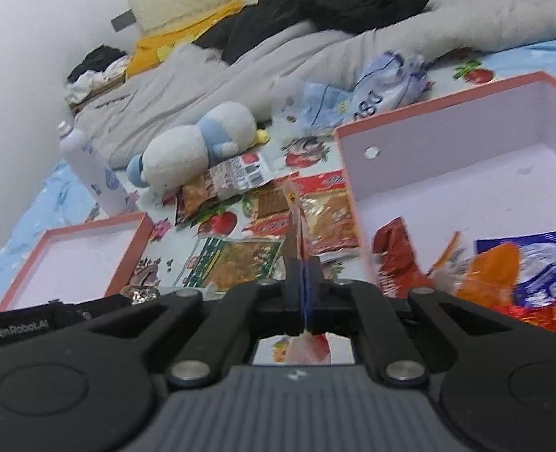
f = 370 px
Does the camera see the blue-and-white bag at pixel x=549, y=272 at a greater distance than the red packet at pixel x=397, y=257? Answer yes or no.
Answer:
no
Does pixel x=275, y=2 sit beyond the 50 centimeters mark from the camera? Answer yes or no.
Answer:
yes
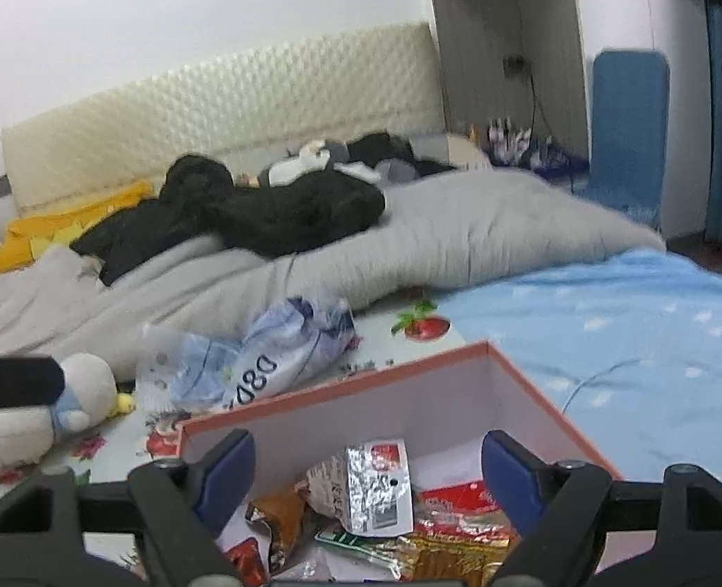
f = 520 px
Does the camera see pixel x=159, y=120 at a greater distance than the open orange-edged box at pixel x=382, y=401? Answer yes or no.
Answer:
yes
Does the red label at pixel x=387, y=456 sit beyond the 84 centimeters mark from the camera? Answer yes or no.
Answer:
no
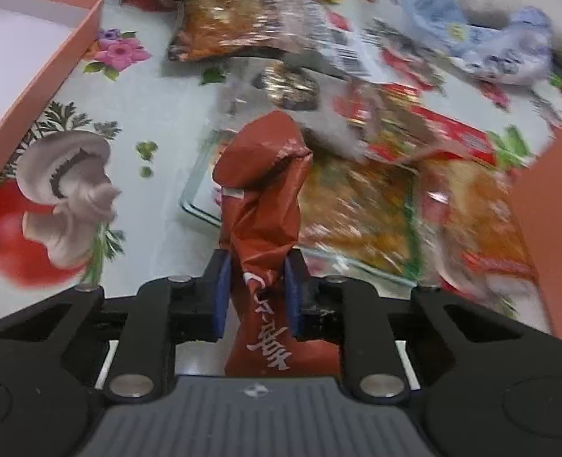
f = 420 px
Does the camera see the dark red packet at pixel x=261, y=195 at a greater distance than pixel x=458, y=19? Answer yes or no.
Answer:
no
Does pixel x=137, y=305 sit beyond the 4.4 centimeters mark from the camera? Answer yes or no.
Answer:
yes
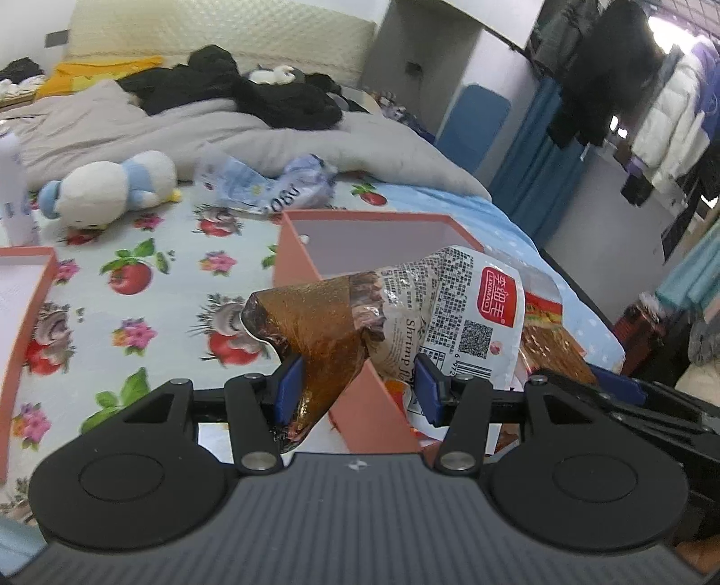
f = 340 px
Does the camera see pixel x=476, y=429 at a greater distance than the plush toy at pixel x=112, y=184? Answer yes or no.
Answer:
no
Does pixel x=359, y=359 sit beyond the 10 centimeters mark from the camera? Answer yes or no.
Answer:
yes
